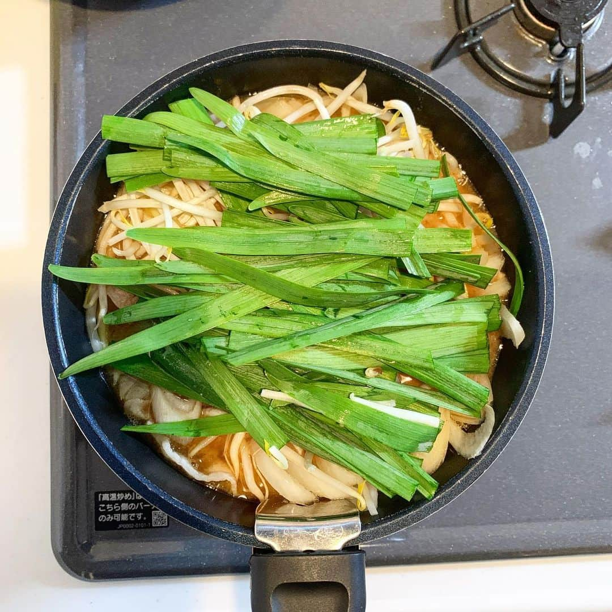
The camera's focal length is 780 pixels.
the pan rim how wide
219 millimetres

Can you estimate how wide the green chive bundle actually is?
151 millimetres

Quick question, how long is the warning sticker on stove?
36 millimetres

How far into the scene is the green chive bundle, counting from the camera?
326 millimetres

